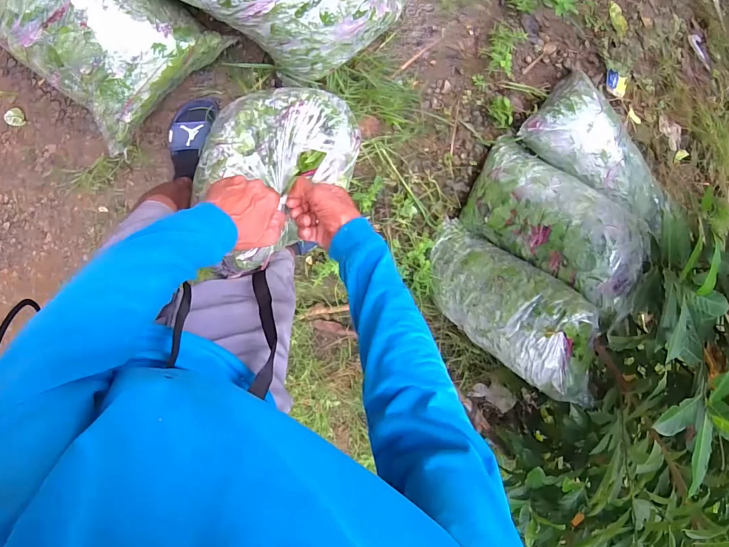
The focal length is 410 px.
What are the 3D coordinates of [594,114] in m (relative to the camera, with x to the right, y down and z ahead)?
(0.683, -0.478, 0.995)

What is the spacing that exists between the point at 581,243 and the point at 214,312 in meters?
0.94

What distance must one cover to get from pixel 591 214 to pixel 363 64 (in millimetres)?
703

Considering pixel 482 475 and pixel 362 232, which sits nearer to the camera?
pixel 482 475

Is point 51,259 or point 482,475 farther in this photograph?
point 51,259

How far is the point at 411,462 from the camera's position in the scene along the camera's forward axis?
0.34m

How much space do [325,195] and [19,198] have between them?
3.270 feet

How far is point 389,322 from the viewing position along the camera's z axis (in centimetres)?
43.2

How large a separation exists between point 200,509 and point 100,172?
1046 millimetres

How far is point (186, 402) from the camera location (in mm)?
251

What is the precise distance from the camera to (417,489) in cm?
31.3

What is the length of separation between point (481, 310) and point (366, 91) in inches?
26.54

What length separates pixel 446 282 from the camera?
125.9 centimetres

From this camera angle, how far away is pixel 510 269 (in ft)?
3.73

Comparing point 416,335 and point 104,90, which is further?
point 104,90

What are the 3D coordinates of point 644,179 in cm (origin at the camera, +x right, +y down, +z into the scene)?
(94.5, -34.8, 111.0)

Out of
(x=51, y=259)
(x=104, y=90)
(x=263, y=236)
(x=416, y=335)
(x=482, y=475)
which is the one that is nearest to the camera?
(x=482, y=475)

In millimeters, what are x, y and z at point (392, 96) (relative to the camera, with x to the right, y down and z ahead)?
(91, -479, 1037)

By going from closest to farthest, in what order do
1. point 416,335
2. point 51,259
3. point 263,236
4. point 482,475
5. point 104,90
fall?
point 482,475
point 416,335
point 263,236
point 104,90
point 51,259

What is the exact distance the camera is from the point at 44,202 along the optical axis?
0.91 metres

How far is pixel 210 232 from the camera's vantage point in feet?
1.34

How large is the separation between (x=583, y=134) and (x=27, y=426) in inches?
50.81

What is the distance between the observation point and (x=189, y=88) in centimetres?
89.0
